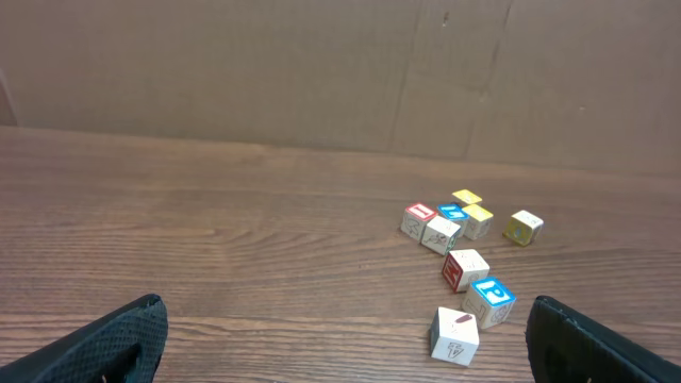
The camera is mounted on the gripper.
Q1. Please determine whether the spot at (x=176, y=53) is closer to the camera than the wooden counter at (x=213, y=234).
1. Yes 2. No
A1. 2

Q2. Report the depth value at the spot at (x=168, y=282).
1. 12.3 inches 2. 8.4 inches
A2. 1

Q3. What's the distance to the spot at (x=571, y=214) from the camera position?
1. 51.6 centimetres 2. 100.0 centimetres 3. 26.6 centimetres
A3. 1

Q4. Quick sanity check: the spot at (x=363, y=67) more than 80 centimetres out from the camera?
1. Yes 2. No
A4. 2

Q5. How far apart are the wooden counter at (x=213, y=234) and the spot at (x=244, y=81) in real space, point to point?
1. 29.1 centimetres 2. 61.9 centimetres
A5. 1

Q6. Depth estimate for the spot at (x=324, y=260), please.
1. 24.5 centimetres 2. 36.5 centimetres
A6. 2

